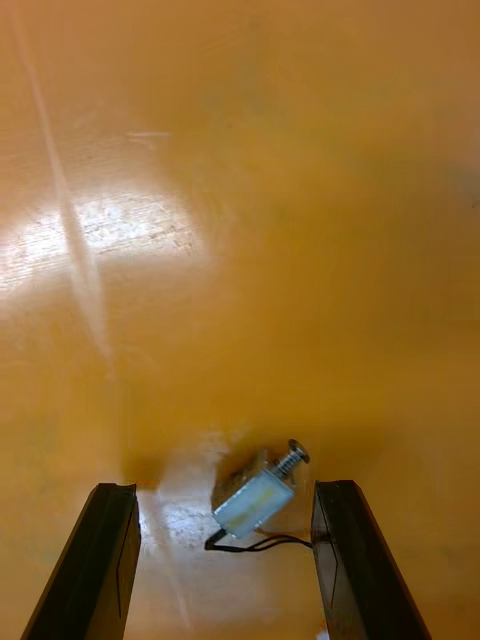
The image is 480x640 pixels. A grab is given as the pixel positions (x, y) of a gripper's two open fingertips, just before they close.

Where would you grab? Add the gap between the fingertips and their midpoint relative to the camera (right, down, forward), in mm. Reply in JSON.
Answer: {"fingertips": [[217, 435], [305, 515]], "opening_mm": 34, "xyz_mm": [9, 45, 105]}

